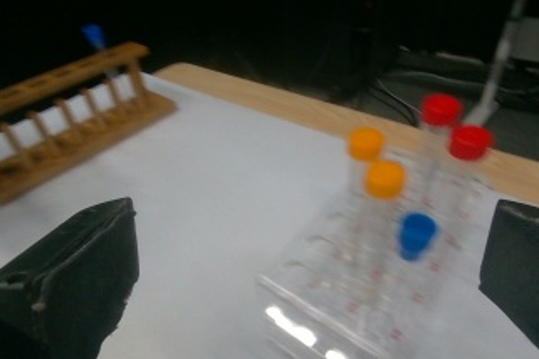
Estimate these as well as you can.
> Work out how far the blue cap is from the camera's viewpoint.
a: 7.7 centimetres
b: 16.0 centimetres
b: 16.0 centimetres
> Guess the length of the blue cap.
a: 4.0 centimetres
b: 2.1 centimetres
b: 2.1 centimetres
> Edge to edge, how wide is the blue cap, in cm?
1.4 centimetres
